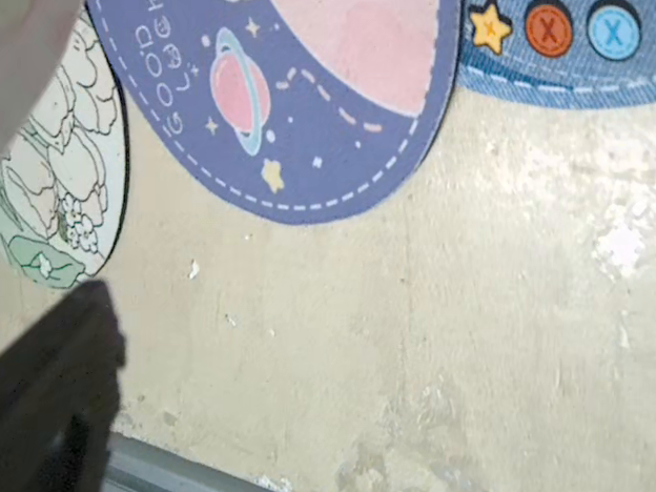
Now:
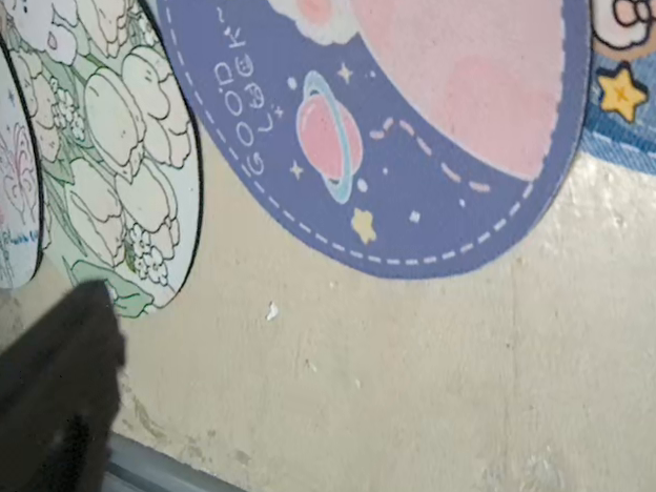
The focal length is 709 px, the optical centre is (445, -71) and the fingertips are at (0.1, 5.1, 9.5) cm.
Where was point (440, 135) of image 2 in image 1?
[337, 80]
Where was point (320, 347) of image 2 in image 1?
[237, 300]
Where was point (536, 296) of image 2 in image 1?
[425, 230]
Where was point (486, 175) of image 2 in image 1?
[377, 115]
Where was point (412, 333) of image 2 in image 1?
[319, 278]
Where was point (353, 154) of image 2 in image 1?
[262, 105]
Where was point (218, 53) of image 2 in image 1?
[138, 16]
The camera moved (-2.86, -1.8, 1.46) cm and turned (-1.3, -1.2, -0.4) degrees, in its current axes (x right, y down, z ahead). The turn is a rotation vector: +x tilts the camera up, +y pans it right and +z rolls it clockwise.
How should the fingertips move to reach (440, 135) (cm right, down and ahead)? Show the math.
Same point in image 1: (337, 80)
Lens distortion: small
Corrected for the turn = (337, 80) rotated by (1.3, 1.2, 0.4) degrees = (352, 62)
Disparity in x = 352 - 440 = -88 px
Pixels from centre = 352 - 445 = -93 px
Depth = (focal length * move right - pixels from centre * move ahead) / disparity = (709 * (-2.86) - (-93) * 1.46) / (-88) = (-2027.74 - (-135.78)) / (-88) = -1891.96 / (-88) = 21.5 cm
Right of the camera ≈ -0.2 cm
Down from the camera ≈ 5.8 cm
Offset = (right, down, depth) - fingertips = (-0.2, 5.8, 21.5) - (0.1, 5.1, 9.5) = (-0.3, 0.7, 12.0) cm
Between the fingers? no
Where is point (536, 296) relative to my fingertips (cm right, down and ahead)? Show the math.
Same point in image 1: (425, 230)
Lens distortion: small
Corrected for the turn = (425, 230) rotated by (1.3, 1.2, 0.4) degrees = (438, 211)
Disparity in x = 438 - 536 = -98 px
Pixels from centre = 438 - 445 = -7 px
Depth = (focal length * move right - pixels from centre * move ahead) / disparity = (709 * (-2.86) - (-7) * 1.46) / (-98) = (-2027.74 - (-10.22)) / (-98) = -2017.52 / (-98) = 20.6 cm
Right of the camera ≈ 2.7 cm
Down from the camera ≈ 10.0 cm
Offset = (right, down, depth) - fingertips = (2.7, 10.0, 20.6) - (0.1, 5.1, 9.5) = (2.6, 4.9, 11.1) cm
Between the fingers? no
